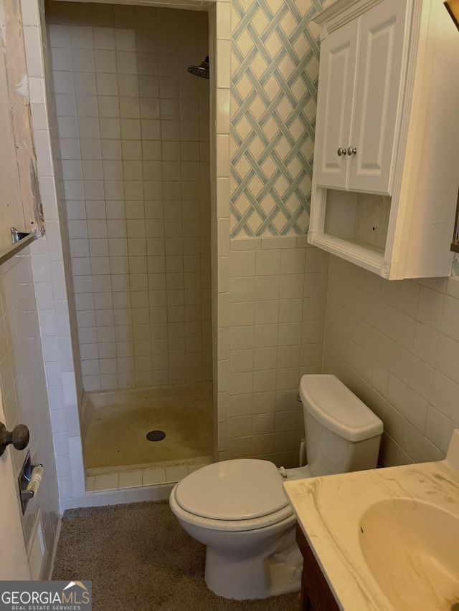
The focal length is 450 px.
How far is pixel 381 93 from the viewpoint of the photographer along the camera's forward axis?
3.82ft

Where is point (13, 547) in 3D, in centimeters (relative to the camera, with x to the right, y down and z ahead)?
(-42, 47, 87)

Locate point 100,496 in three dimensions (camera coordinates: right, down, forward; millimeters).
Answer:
(-603, 889, 2082)

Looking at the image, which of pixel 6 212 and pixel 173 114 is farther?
pixel 173 114

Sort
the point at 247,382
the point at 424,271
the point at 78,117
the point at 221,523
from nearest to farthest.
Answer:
the point at 424,271 → the point at 221,523 → the point at 247,382 → the point at 78,117

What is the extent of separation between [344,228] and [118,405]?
1.95 metres

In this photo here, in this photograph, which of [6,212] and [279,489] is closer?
[6,212]

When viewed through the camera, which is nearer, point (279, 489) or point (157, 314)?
point (279, 489)

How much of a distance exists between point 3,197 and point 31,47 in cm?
69

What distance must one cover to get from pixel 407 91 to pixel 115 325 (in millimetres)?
2241

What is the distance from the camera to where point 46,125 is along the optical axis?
63.2 inches

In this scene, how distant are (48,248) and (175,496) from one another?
3.41ft

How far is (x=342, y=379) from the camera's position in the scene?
1884 mm

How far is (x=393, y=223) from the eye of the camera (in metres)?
1.14

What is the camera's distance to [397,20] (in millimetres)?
1075

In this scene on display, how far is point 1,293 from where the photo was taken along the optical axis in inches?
51.9

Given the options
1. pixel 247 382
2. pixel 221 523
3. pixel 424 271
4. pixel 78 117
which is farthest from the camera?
pixel 78 117

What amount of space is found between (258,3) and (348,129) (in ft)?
2.18

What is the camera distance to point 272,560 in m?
1.71

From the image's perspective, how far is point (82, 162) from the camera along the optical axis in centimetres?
257

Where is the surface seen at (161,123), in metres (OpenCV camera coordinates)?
(-0.40, -1.06, 2.61)

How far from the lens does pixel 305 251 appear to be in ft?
6.26

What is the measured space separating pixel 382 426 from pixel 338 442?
15 cm
